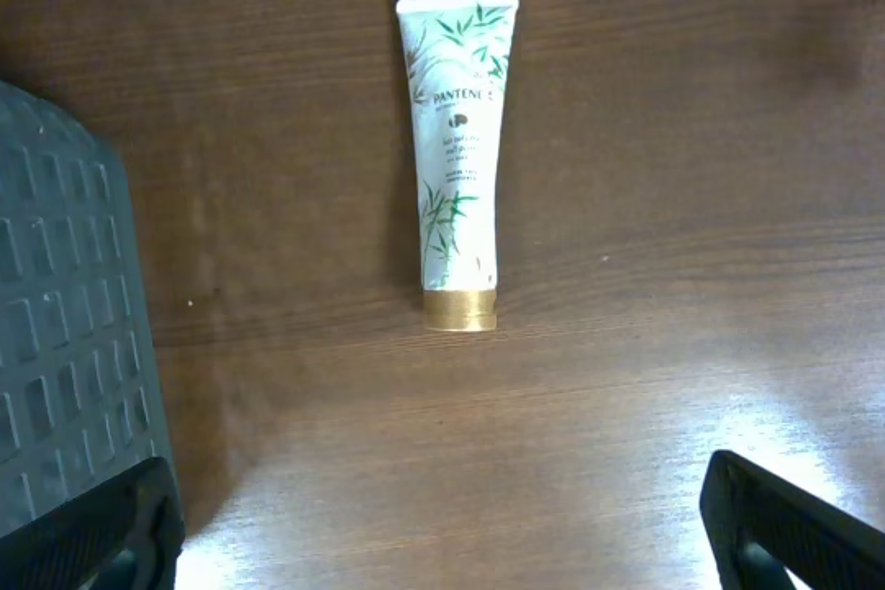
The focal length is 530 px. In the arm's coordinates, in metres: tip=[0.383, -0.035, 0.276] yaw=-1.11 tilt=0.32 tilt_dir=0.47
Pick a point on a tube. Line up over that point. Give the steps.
Tube: pixel (459, 31)
Where the gripper would land: (444, 298)
Offset right in the picture ≈ 0.008 m
Offset up in the picture ≈ 0.165 m
Picture right, in the arm's axes = (cos(yaw), sin(yaw)) = (cos(-1.11), sin(-1.11)) = (0.445, -0.896)
Picture up, in the arm's axes = (-sin(yaw), cos(yaw)) = (0.896, 0.445)
Move = offset right × picture right + offset up × picture up = 0.008 × (0.445, -0.896) + 0.165 × (0.896, 0.445) = (0.151, 0.066) m
New position = tip + move = (0.383, -0.035) + (0.151, 0.066) = (0.534, 0.031) m
Length of the move = √(0.151² + 0.066²) = 0.165 m
Lined up before the move (within 0.02 m)? 0.165 ≥ 0.02, so no
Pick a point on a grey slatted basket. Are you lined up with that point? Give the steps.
Grey slatted basket: pixel (40, 399)
Where the gripper would land: (444, 298)
Offset right in the picture ≈ -0.186 m
Offset up in the picture ≈ -0.035 m
Picture right, in the arm's axes = (cos(yaw), sin(yaw)) = (cos(-1.11), sin(-1.11)) = (0.445, -0.896)
Picture up, in the arm's axes = (-sin(yaw), cos(yaw)) = (0.896, 0.445)
Move = offset right × picture right + offset up × picture up = -0.186 × (0.445, -0.896) + (-0.035) × (0.896, 0.445) = (-0.114, 0.151) m
New position = tip + move = (0.383, -0.035) + (-0.114, 0.151) = (0.269, 0.116) m
Length of the move = √((-0.114)² + 0.151²) = 0.189 m
Lined up (within 0.02 m)? 0.189 ≥ 0.02, so no
